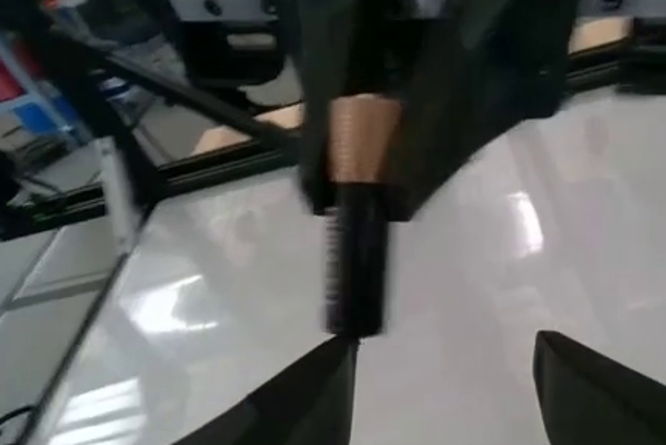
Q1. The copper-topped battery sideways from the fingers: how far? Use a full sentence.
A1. The horizontal offset in the image from the tool tip to the copper-topped battery is 1.7 cm to the left.

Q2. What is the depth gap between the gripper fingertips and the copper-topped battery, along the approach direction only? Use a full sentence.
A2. The copper-topped battery lies ahead of the gripper tips, along the gripper axis, by 0.6 cm.

